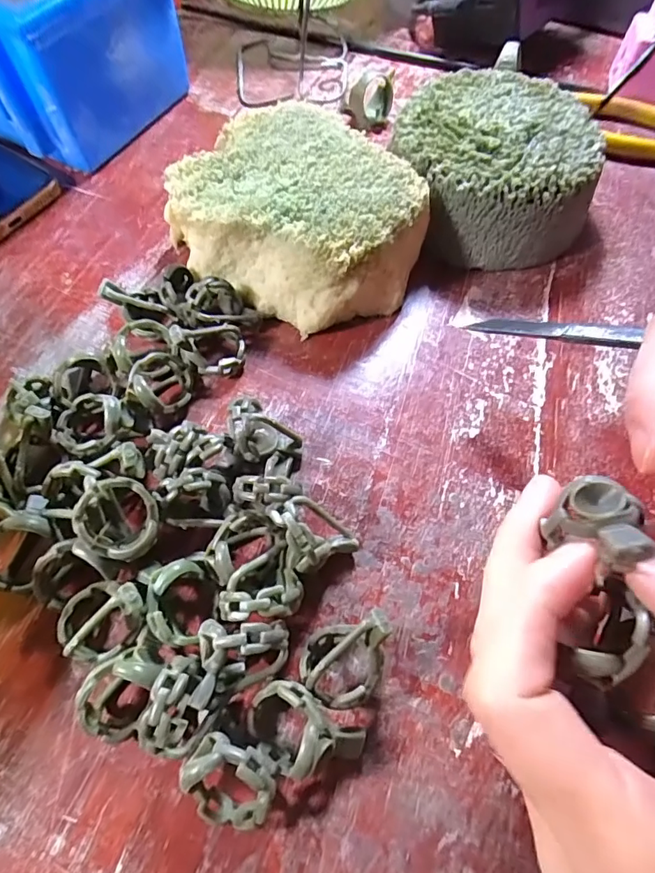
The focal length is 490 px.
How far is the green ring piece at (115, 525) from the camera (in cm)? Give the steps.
Edge pixels: (71, 519), (160, 519)
Real size ≈ 2.9 cm
Size in pixels = 160 - 71 = 89 px
Distance from the camera = focal length × real size / size in pixels = 490 × 2.9 / 89 = 16.0 cm
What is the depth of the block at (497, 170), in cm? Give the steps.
Edge pixels: (388, 148), (604, 148)
Real size ≈ 11.1 cm
Size in pixels = 604 - 388 = 216 px
Distance from the camera = focal length × real size / size in pixels = 490 × 11.1 / 216 = 25.2 cm
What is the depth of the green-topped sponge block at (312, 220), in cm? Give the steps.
Edge pixels: (169, 164), (400, 306)
Real size ≈ 13.1 cm
Size in pixels = √((400 - 169)² + (306 - 164)²) = 271 px
Distance from the camera = focal length × real size / size in pixels = 490 × 13.1 / 271 = 23.7 cm
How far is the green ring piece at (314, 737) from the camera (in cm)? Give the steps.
Edge pixels: (260, 690), (356, 758)
Real size ≈ 3.5 cm
Size in pixels = √((356 - 260)² + (758 - 690)²) = 118 px
Distance from the camera = focal length × real size / size in pixels = 490 × 3.5 / 118 = 14.5 cm
